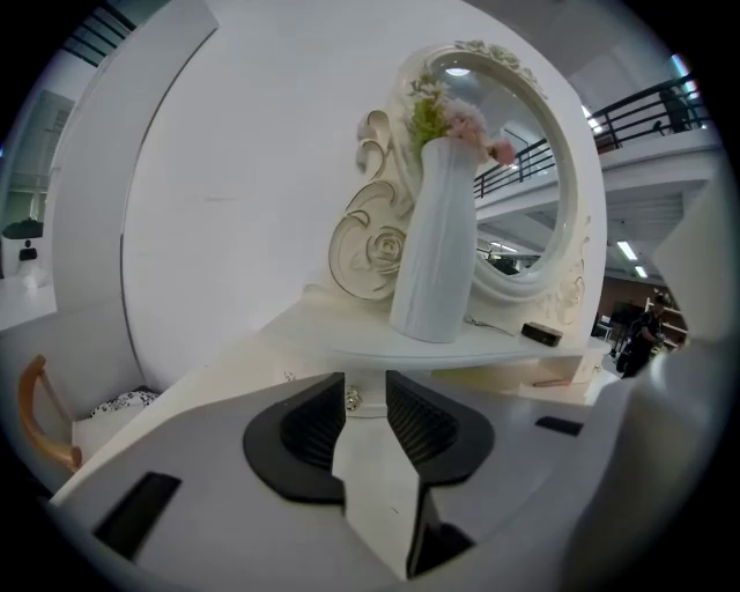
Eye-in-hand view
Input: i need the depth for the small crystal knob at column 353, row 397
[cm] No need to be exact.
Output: The z-distance from the camera to the small crystal knob at column 353, row 397 is 15 cm.
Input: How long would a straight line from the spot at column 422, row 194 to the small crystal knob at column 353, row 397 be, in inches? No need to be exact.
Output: From the spot at column 422, row 194 to the small crystal knob at column 353, row 397 it is 9 in.
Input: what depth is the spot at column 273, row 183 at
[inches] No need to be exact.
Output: From the lens, the spot at column 273, row 183 is about 9 in away.
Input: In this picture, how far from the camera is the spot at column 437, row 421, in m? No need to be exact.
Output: The spot at column 437, row 421 sits 0.06 m from the camera.
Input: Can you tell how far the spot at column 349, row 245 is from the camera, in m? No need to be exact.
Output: The spot at column 349, row 245 is at a depth of 0.25 m.
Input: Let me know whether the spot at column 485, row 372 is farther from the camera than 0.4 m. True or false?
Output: false
